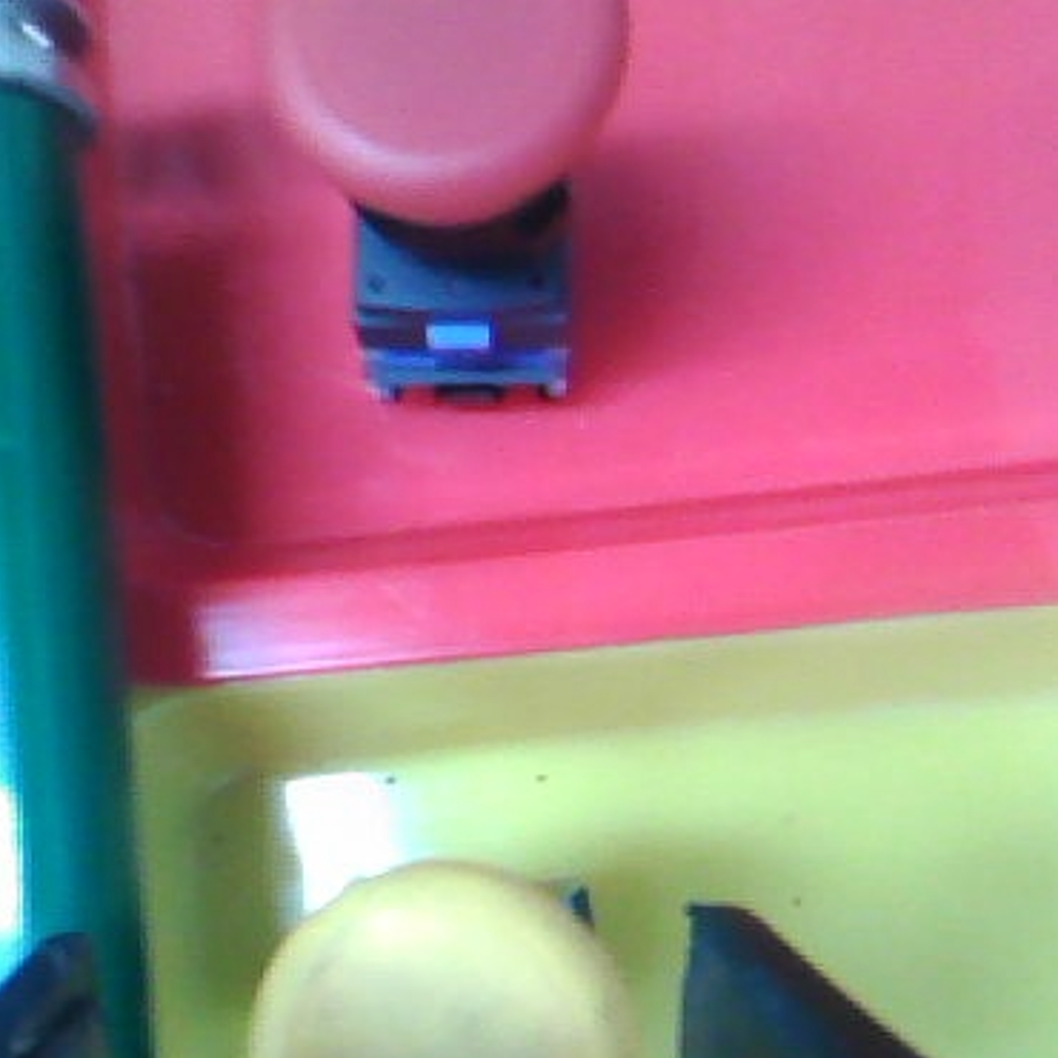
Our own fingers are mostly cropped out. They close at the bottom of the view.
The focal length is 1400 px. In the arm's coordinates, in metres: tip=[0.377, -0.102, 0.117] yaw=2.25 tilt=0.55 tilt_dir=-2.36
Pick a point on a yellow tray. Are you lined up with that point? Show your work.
Yellow tray: at (1022, 822)
Spot straight below the gripper: (429, 1014)
Gap right in the picture: about 0.086 m
Gap up in the picture: about 0.022 m
Picture right, in the arm's axes = (cos(yaw), sin(yaw)) = (cos(2.25), sin(2.25)) = (-0.628, 0.778)
Picture up, in the arm's axes = (-sin(yaw), cos(yaw)) = (-0.778, -0.628)
Move = gap right * picture right + gap up * picture up = 0.086 * (-0.628, 0.778) + 0.022 * (-0.778, -0.628) = (-0.071, 0.053) m
Goal = tip + move = (0.377, -0.102) + (-0.071, 0.053) = (0.306, -0.049) m
Length of the move = sqrt((-0.071)^2 + 0.053^2) = 0.089 m
Lined up (within 0.02 m)? 0.089 >= 0.02, so no
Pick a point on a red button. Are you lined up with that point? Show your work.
Red button: at (441, 107)
Spot straight below the gripper: (429, 1014)
Gap right in the picture: about 0.005 m
Gap up in the picture: about 0.092 m
Picture right, in the arm's axes = (cos(yaw), sin(yaw)) = (cos(2.25), sin(2.25)) = (-0.628, 0.778)
Picture up, in the arm's axes = (-sin(yaw), cos(yaw)) = (-0.778, -0.628)
Move = gap right * picture right + gap up * picture up = 0.005 * (-0.628, 0.778) + 0.092 * (-0.778, -0.628) = (-0.075, -0.054) m
Goal = tip + move = (0.377, -0.102) + (-0.075, -0.054) = (0.302, -0.156) m
Length of the move = sqrt((-0.075)^2 + (-0.054)^2) = 0.092 m
Lined up (within 0.02 m)? 0.092 >= 0.02, so no
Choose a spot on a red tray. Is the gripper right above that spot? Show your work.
Red tray: at (939, 278)
Spot straight below the gripper: (429, 1014)
Gap right in the picture: about 0.078 m
Gap up in the picture: about 0.105 m
Picture right, in the arm's axes = (cos(yaw), sin(yaw)) = (cos(2.25), sin(2.25)) = (-0.628, 0.778)
Picture up, in the arm's axes = (-sin(yaw), cos(yaw)) = (-0.778, -0.628)
Move = gap right * picture right + gap up * picture up = 0.078 * (-0.628, 0.778) + 0.105 * (-0.778, -0.628) = (-0.131, -0.005) m
Goal = tip + move = (0.377, -0.102) + (-0.131, -0.005) = (0.246, -0.107) m
Length of the move = sqrt((-0.131)^2 + (-0.005)^2) = 0.131 m
Lined up (within 0.02 m)? 0.131 >= 0.02, so no
